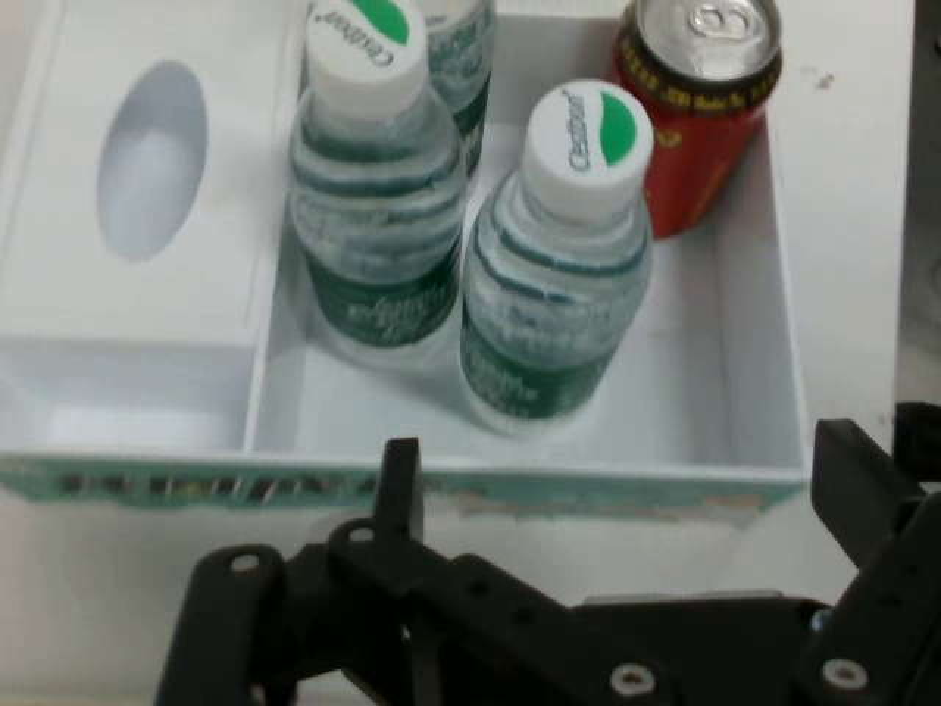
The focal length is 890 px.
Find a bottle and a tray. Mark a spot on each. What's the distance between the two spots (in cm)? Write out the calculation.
Bottle: at (556, 265), depth ≈ 25.1 cm
Tray: at (152, 393), depth ≈ 35.5 cm
Offset across the image ≈ 15.6 cm
Depth offset = 35.5 - 25.1 = 10.4 cm
Distance = sqrt(offset across the image^2 + depth offset^2) = sqrt(15.6^2 + 10.4^2) = 18.7 cm
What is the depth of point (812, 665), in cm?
9.6
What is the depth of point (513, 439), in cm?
38.8
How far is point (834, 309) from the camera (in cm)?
42.1
